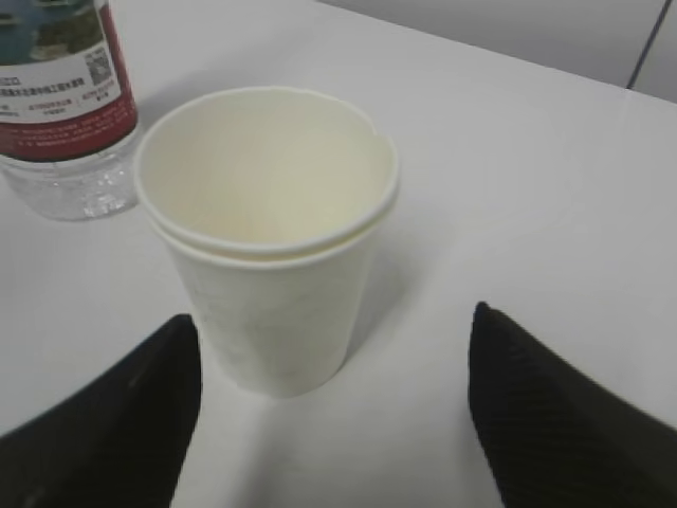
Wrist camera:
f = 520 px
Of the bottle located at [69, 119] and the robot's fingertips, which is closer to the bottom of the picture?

The robot's fingertips

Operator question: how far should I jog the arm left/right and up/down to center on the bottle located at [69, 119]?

Left 4.0 in, up 1.2 in

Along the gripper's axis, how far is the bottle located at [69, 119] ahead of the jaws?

4.3 in

